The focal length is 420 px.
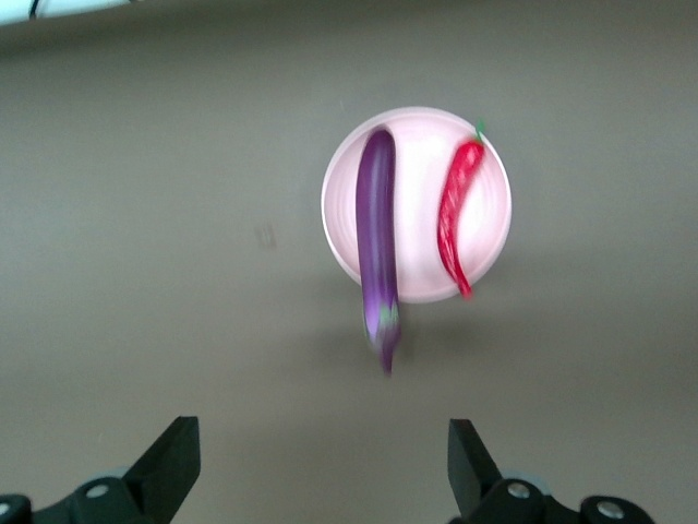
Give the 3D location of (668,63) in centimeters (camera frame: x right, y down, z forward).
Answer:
(31.8, -20.4, 42.3)

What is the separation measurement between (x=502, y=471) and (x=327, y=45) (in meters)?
0.52

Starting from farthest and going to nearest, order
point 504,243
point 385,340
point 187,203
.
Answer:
point 187,203
point 504,243
point 385,340

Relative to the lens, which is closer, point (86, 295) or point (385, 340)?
point (385, 340)

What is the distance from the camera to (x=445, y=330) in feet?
1.58

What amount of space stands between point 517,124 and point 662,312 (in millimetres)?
256

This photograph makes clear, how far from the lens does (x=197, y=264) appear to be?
0.50m

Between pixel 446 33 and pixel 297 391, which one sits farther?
pixel 297 391

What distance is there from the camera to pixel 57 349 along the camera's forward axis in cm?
53.7

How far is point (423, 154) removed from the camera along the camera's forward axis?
1.483 feet

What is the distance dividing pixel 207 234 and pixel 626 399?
0.51 metres

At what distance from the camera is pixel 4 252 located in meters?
0.53

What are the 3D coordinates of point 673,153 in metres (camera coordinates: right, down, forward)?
(0.331, -0.117, 0.432)

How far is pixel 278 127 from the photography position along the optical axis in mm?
473

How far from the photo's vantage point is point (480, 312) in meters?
0.47

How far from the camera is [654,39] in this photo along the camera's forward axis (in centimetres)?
42.1

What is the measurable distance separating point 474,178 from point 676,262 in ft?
0.76

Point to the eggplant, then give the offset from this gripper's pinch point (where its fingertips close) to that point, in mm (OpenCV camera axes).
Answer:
(377, 235), offset (36, -93, 256)
